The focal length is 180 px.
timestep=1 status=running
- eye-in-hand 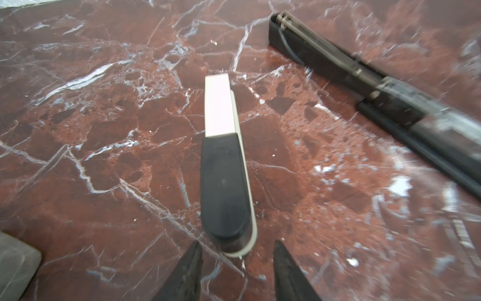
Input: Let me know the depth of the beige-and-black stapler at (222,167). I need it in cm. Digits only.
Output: 10.6
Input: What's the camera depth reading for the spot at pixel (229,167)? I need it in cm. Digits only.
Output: 10.6
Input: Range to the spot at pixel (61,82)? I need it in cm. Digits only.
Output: 22.3
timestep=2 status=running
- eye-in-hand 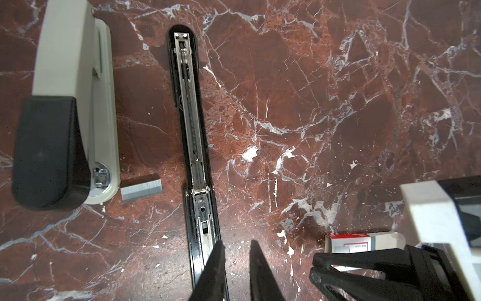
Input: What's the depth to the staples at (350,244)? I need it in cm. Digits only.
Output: 23.4
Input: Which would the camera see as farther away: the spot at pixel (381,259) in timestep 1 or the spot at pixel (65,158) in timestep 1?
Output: spot at pixel (65,158) in timestep 1
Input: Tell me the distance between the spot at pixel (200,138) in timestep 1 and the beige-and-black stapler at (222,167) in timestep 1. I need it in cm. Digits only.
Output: 8.8
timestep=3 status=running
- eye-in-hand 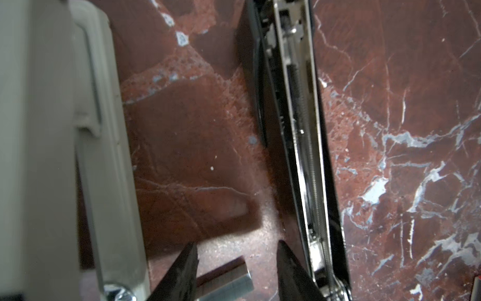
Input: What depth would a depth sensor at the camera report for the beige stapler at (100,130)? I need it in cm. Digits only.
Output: 7.6
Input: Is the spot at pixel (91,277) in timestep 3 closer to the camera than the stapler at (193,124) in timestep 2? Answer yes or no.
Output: yes
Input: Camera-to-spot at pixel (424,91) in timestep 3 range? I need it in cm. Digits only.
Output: 12.0
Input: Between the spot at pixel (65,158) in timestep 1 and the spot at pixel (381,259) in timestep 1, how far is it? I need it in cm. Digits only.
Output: 30.5
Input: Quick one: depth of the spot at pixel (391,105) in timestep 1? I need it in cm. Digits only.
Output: 16.8
